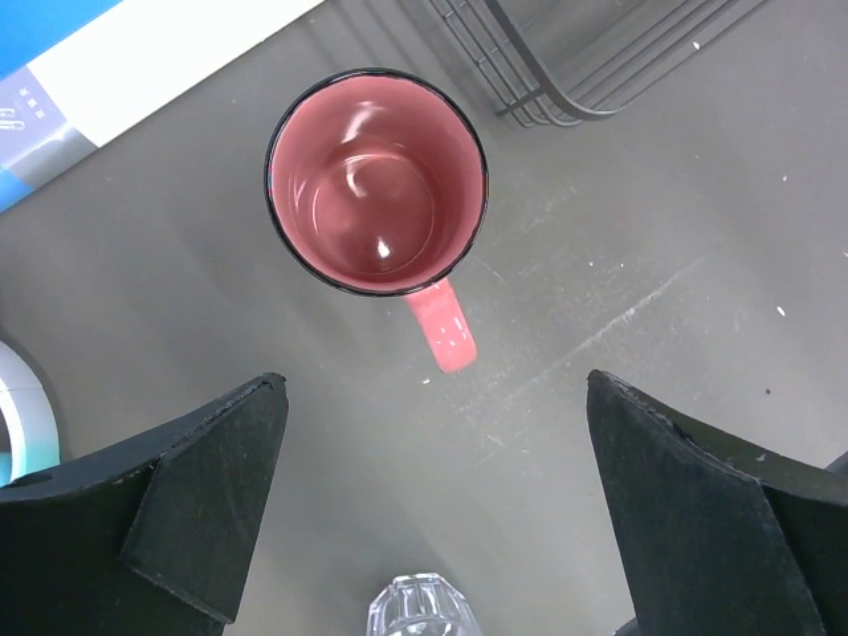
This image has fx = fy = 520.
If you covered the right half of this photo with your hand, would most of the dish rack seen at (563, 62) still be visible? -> no
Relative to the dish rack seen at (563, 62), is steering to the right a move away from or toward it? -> toward
